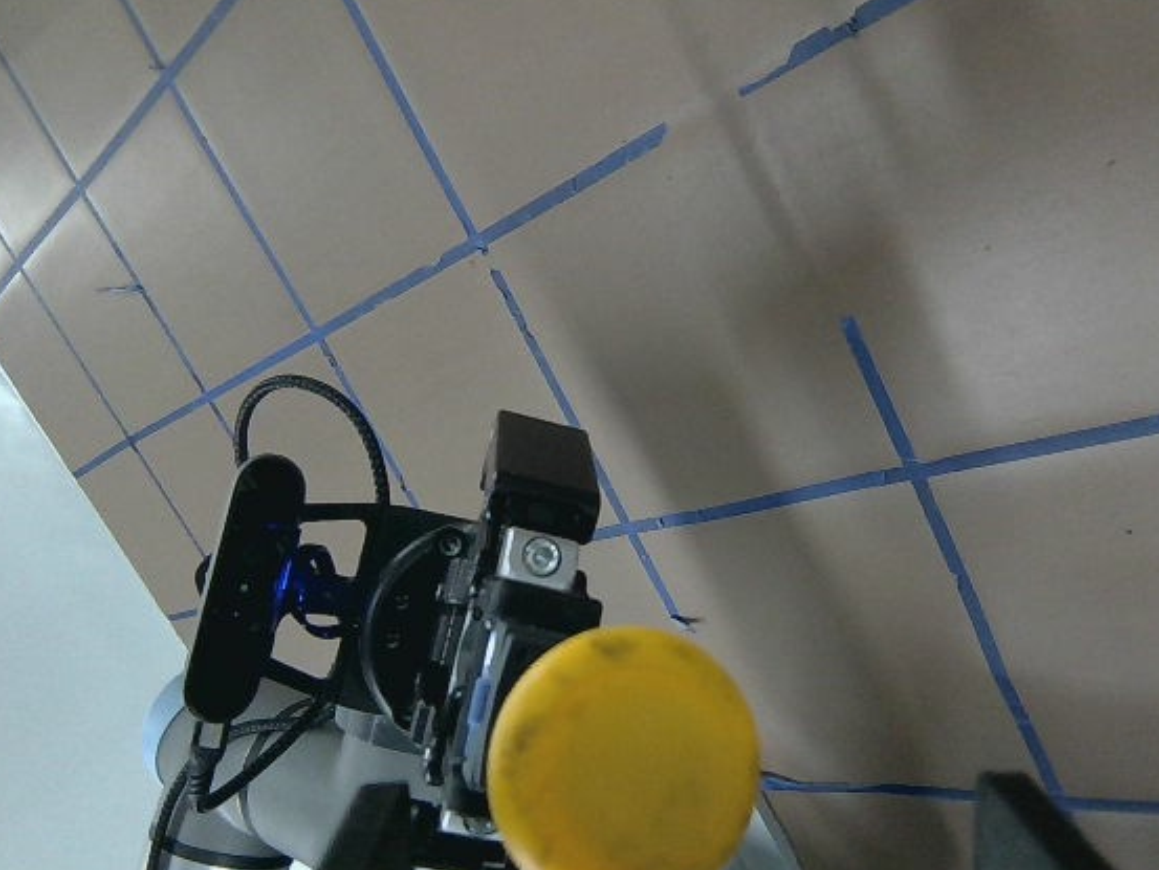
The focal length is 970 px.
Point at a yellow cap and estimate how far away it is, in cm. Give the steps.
Position in the image: (623, 764)
Edge pixels: (494, 735), (751, 805)
Size in pixels = √((751 − 494)² + (805 − 735)²) = 266 px
Physical size ≈ 4.5 cm
Depth = focal length × physical size / size in pixels = 970 × 4.5 / 266 = 16.4 cm
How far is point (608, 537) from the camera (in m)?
0.76
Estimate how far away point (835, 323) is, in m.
0.55
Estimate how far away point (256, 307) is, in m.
0.89
